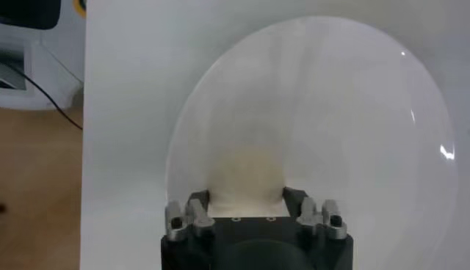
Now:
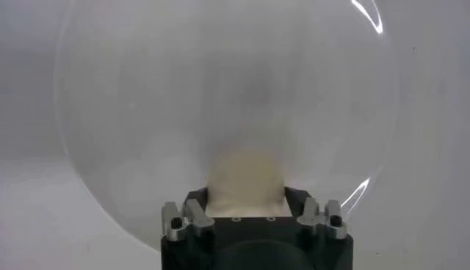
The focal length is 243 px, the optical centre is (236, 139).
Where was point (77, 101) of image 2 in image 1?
[182, 182]
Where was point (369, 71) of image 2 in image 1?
[430, 160]
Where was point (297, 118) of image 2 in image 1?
[360, 197]
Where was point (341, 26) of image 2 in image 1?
[407, 120]
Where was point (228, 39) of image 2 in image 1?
[307, 127]
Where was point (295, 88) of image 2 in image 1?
[361, 170]
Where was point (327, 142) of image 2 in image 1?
[387, 221]
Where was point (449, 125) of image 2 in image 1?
out of view
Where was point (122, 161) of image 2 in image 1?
hidden
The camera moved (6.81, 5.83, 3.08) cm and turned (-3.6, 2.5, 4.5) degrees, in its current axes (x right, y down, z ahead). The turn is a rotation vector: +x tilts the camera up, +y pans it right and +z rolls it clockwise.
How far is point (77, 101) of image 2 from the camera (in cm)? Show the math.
Same point in image 1: (182, 182)
Lens distortion: small
Corrected for the turn = (182, 182) rotated by (3.6, -2.5, -4.5) degrees = (174, 171)
Disparity in x = 174 - 77 = 97 px
Pixels from centre = 174 - 236 = -62 px
Depth = (focal length × move right - pixels from centre × move ahead) / disparity = (243 × 6.81 - (-62) × 3.08) / 97 = (1654.83 - (-190.96)) / 97 = 1845.79 / 97 = 19.0 cm
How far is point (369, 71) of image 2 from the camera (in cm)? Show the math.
Same point in image 1: (430, 160)
Lens distortion: small
Corrected for the turn = (430, 160) rotated by (3.6, -2.5, -4.5) degrees = (413, 130)
Disparity in y = 130 - 71 = 59 px
Pixels from centre = 130 - 139 = -9 px
Depth = (focal length × move down - pixels from centre × move ahead) / disparity = (243 × 5.83 - (-9) × 3.08) / 59 = (1416.69 - (-27.72)) / 59 = 1444.41 / 59 = 24.5 cm
